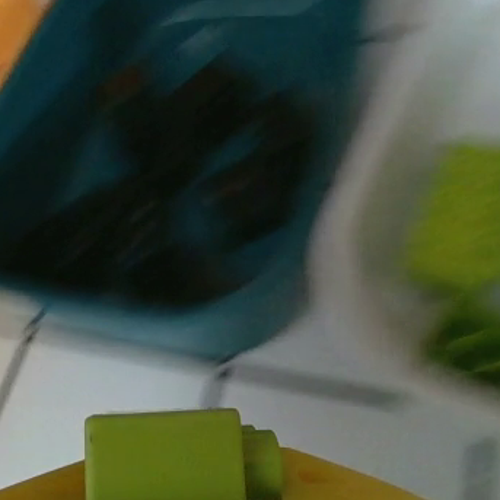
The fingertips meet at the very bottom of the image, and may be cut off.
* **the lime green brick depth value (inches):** 2.8
